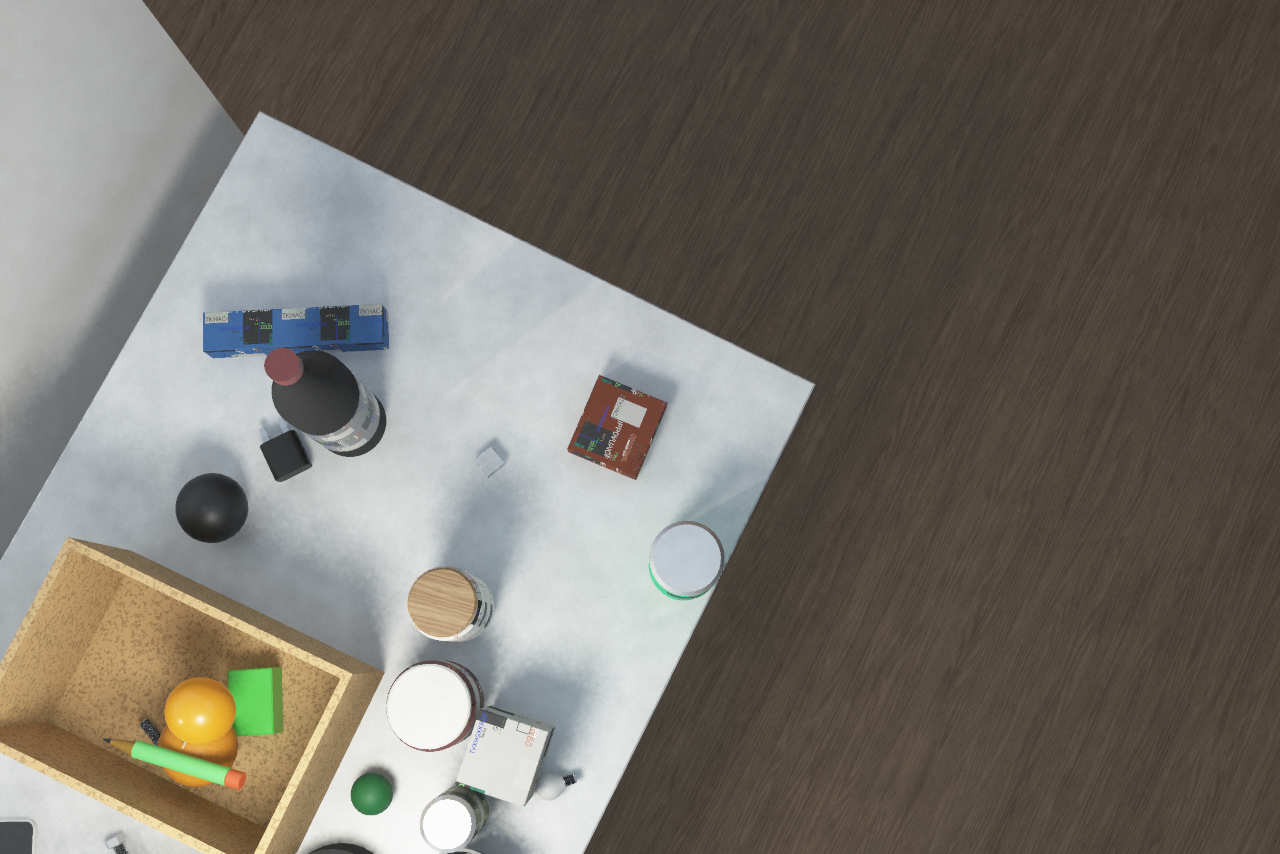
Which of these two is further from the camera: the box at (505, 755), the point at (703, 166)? the point at (703, 166)
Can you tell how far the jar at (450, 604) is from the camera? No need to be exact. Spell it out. one hundred thirty-six centimetres
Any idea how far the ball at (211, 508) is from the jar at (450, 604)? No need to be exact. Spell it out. twenty-eight centimetres
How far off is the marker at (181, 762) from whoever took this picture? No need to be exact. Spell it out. one hundred thirty-five centimetres
